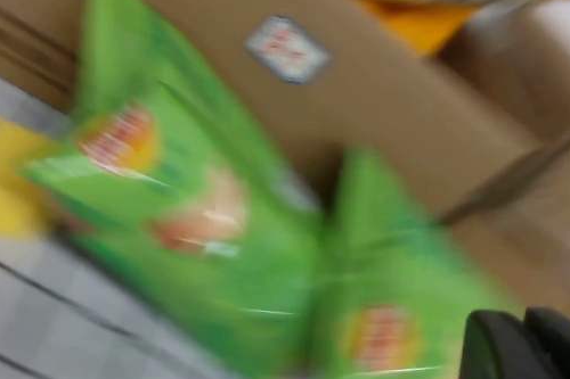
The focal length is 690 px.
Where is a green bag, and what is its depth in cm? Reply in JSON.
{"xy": [195, 213], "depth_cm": 28.9}
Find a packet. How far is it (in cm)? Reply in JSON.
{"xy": [400, 293], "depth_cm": 35.6}
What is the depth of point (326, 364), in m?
0.33
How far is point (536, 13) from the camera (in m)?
0.55
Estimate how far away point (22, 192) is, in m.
0.29
